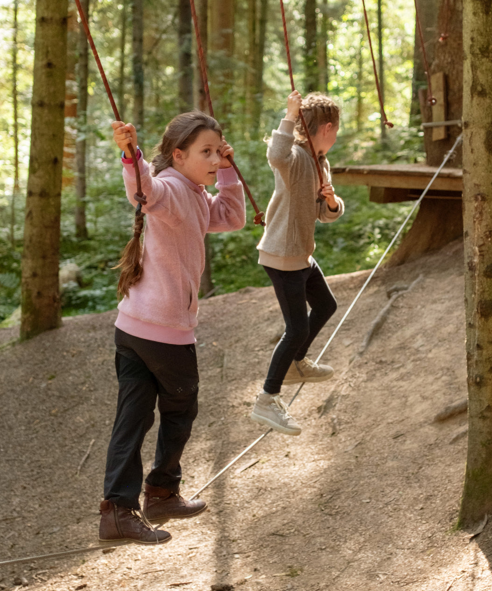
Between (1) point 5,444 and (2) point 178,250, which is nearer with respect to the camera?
(2) point 178,250

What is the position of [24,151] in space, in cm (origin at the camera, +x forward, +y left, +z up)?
(1882, 633, 409)

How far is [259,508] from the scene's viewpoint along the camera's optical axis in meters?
4.12

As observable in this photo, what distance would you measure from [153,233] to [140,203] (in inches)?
9.7

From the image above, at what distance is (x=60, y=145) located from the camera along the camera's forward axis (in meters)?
6.68

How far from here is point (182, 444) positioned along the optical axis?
9.62 feet

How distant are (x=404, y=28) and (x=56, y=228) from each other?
16.9 meters

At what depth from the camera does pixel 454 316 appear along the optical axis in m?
5.17

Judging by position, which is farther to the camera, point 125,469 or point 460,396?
point 460,396

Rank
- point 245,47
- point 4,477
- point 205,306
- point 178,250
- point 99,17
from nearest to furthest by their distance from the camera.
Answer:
point 178,250, point 4,477, point 205,306, point 99,17, point 245,47

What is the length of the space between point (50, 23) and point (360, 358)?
4438 millimetres

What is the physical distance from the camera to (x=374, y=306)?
19.7 feet

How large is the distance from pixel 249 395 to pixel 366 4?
17.8 m

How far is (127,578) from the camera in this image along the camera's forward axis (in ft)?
12.3

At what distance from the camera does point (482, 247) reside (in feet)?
9.86

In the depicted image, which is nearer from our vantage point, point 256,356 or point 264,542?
point 264,542

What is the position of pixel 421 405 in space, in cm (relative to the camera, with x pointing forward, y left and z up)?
(437, -116, -73)

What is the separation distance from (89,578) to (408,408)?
7.39 ft

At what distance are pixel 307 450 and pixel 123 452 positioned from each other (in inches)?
83.1

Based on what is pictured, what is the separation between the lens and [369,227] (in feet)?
33.5

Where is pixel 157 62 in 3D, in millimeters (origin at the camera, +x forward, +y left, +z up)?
(13591, 1823, 4814)

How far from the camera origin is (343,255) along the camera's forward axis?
9.73m

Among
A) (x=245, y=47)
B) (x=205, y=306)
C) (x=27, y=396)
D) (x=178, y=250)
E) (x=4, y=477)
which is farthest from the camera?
(x=245, y=47)
